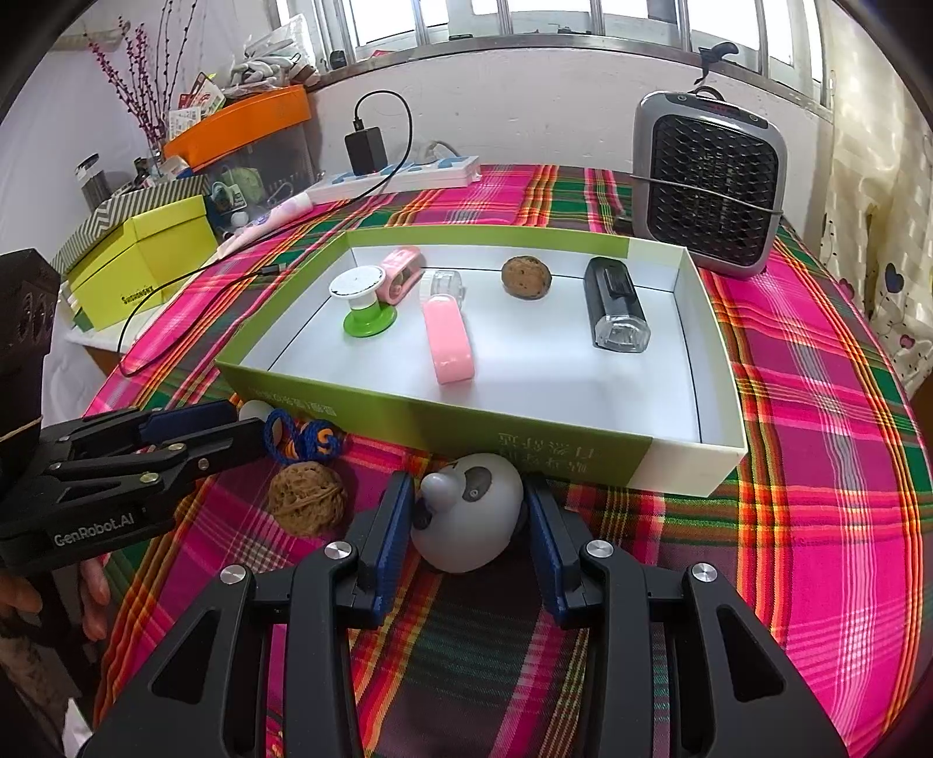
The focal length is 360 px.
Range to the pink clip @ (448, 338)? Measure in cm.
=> I'd estimate 16.1 centimeters.
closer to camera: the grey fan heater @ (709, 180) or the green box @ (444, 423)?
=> The green box.
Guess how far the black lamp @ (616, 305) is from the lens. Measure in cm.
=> That's 16.5 centimeters.
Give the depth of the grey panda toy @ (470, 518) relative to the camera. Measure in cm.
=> 10.4 centimeters.
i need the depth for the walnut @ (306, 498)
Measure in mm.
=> Roughly 115 millimeters from the viewpoint.
